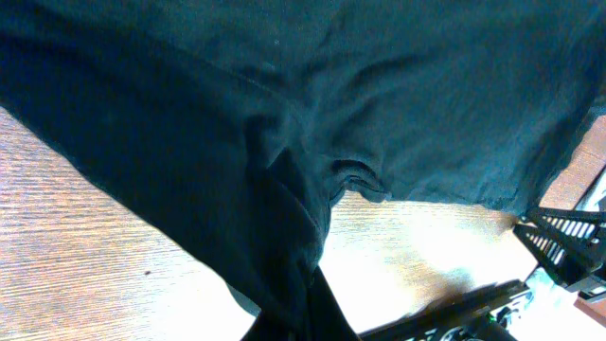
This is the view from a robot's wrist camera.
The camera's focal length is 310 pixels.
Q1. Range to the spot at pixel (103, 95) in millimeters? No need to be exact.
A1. In this image, the depth of the spot at pixel (103, 95) is roughly 110 mm.

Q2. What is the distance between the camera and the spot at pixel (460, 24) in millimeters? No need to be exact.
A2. Looking through the camera, the spot at pixel (460, 24) is about 188 mm away.

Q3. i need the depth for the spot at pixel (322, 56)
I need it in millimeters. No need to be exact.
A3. Measured from the camera, the spot at pixel (322, 56) is 148 mm away.

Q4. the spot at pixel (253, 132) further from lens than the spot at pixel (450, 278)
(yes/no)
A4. No

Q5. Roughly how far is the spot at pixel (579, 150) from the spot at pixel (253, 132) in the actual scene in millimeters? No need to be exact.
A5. Between the spot at pixel (579, 150) and the spot at pixel (253, 132), the distance is 450 mm.

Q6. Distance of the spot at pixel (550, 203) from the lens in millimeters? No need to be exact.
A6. Seen from the camera, the spot at pixel (550, 203) lies at a depth of 431 mm.

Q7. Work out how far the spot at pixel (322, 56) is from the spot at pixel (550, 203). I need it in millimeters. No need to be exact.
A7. The real-world distance between the spot at pixel (322, 56) and the spot at pixel (550, 203) is approximately 453 mm.

